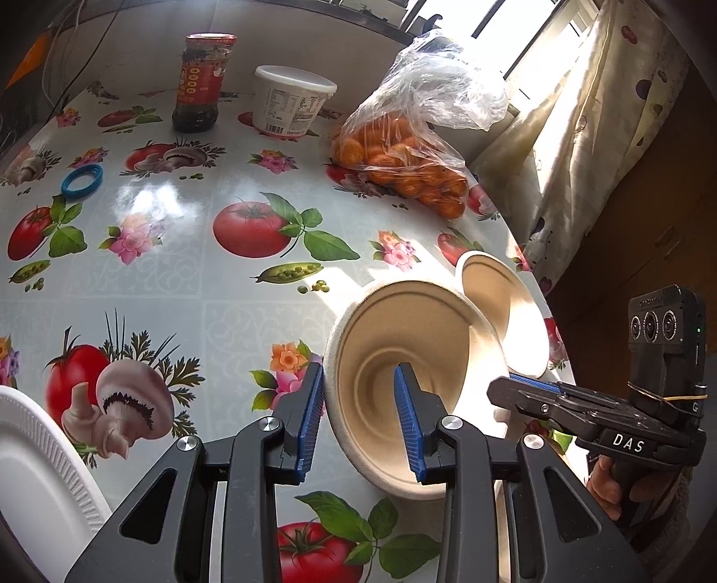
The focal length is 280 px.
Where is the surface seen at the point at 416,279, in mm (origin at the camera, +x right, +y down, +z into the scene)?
(38, -14, 173)

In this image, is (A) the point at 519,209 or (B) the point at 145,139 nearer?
(B) the point at 145,139

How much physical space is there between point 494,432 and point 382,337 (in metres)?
0.093

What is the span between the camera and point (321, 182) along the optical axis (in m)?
0.294

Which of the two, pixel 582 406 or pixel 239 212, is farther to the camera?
pixel 239 212

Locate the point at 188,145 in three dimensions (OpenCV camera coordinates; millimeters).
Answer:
(-199, -185, 244)

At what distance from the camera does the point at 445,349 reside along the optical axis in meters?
0.186

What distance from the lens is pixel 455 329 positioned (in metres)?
0.185

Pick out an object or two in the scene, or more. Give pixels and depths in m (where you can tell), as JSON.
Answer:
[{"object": "curtain", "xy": [582, 134]}, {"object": "white plate", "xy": [36, 484]}, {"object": "white tub", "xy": [291, 103], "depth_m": 0.278}, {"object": "patterned table", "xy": [179, 269], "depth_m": 0.170}, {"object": "sauce jar", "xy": [201, 85]}, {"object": "blue ring", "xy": [82, 180]}]

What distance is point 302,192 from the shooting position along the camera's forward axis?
270 mm

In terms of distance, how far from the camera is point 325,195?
11.16 inches

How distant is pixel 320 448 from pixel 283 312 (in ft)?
0.312

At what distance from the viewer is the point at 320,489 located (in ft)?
0.440

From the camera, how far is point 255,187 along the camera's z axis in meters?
0.246

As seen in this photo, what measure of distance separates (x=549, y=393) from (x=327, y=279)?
182 millimetres

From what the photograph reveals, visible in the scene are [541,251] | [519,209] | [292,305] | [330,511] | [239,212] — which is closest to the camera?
[330,511]

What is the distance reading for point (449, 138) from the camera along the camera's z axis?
1.801 ft

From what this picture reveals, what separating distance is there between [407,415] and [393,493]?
0.052 metres
